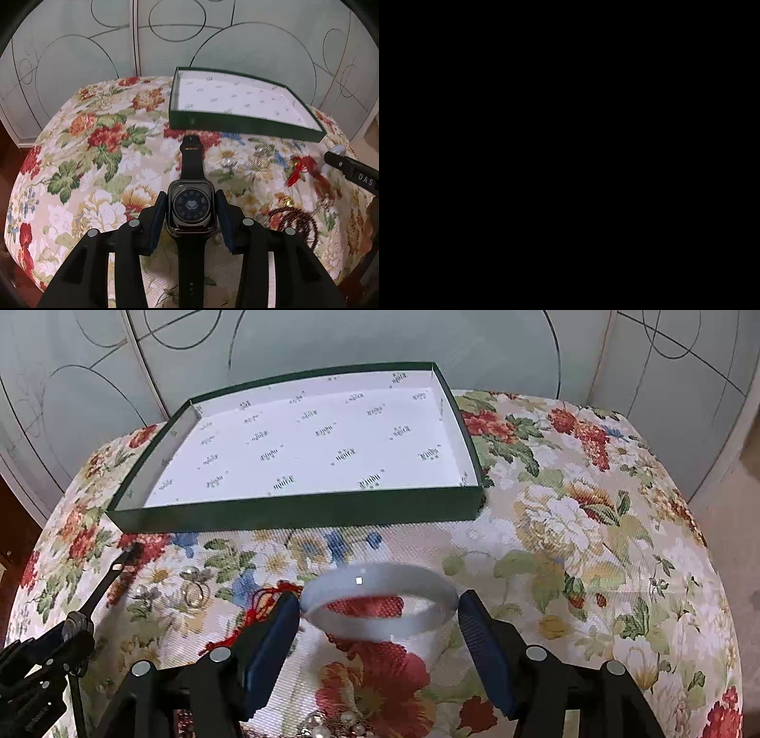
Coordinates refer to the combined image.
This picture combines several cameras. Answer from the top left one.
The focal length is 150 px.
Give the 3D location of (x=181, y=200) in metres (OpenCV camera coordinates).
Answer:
(-0.007, 0.031, 0.107)

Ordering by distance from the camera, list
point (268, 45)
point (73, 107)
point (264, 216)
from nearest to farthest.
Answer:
point (264, 216)
point (73, 107)
point (268, 45)

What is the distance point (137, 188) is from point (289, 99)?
440 millimetres

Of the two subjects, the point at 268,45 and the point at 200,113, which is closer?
the point at 200,113

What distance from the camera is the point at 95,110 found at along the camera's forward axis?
24.2cm

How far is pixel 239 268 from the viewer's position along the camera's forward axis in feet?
0.348

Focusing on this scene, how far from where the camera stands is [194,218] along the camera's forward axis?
3.90 inches

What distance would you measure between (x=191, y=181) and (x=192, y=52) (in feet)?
1.232

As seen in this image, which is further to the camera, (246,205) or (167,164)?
(167,164)

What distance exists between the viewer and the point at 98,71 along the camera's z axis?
34.2 cm

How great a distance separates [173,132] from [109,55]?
14.45 inches

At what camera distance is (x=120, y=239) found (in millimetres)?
59

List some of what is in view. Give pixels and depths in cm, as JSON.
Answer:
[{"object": "floral tabletop", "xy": [99, 147], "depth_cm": 18.3}, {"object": "black watch", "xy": [191, 208], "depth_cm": 10.3}]

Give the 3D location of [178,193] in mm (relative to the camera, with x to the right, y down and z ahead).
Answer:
(-10, 27, 110)

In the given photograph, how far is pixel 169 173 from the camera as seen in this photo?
167mm

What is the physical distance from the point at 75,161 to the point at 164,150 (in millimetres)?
138

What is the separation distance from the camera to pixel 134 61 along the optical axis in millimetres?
337

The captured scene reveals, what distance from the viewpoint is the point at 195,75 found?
325mm
